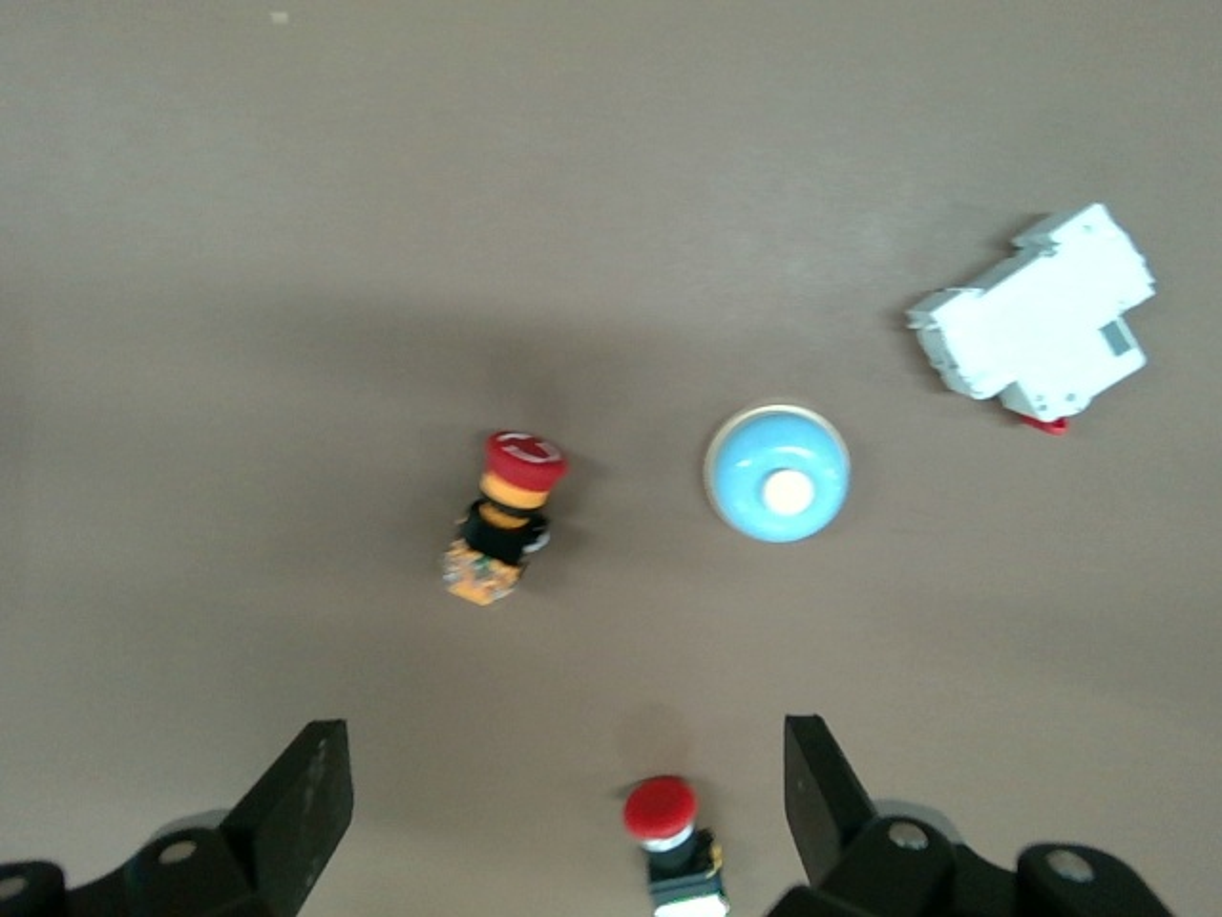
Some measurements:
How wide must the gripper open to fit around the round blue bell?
Roughly 2.4 in.
